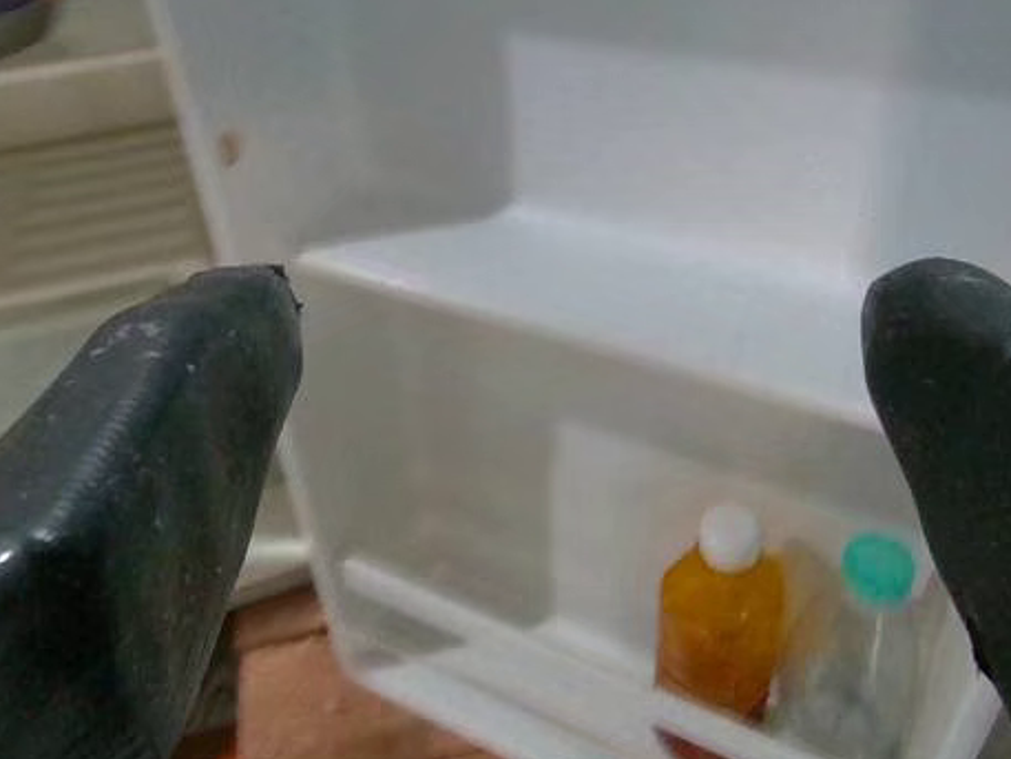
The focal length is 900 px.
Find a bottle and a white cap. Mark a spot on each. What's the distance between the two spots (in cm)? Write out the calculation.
Bottle: at (722, 596), depth ≈ 48.2 cm
White cap: at (731, 534), depth ≈ 47.4 cm
Difference across the image ≈ 3.6 cm
Depth difference = 48.2 − 47.4 = 0.8 cm
Distance = √(difference across the image² + depth difference²) = √(3.6² + 0.8²) = 3.7 cm
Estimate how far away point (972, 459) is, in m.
0.080
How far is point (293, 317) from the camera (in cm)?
10.0
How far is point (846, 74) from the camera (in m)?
0.345
